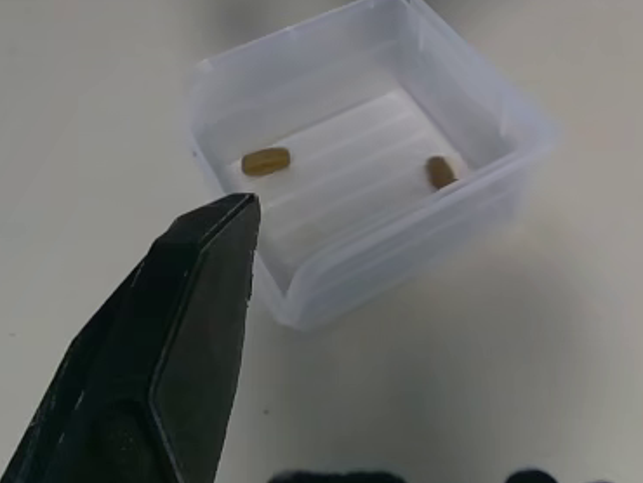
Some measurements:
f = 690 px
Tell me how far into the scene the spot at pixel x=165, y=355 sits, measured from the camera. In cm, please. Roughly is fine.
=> Somewhere near 8cm.
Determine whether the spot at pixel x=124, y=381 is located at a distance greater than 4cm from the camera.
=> yes
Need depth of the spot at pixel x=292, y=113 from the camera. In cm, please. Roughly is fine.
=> Maybe 29cm.
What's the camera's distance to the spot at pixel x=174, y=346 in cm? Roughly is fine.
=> That's 9cm.
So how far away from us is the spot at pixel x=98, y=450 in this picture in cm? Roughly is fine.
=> 8cm from the camera.
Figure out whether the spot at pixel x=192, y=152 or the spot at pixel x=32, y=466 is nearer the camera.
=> I'd say the spot at pixel x=32, y=466.
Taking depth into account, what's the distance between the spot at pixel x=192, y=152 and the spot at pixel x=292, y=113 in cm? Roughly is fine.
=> Approximately 4cm.
